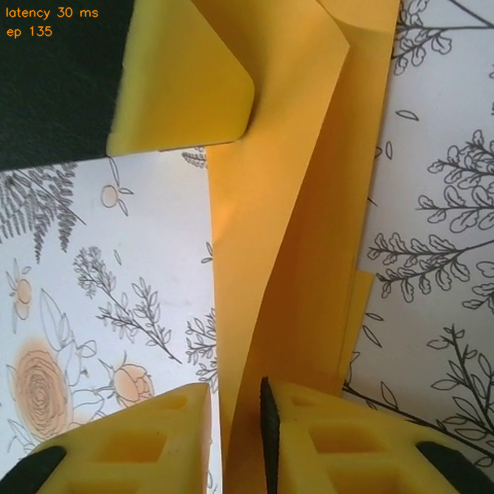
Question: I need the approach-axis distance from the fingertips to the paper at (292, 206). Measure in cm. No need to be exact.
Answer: 2

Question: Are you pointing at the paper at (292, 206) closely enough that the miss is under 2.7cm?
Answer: Nope.

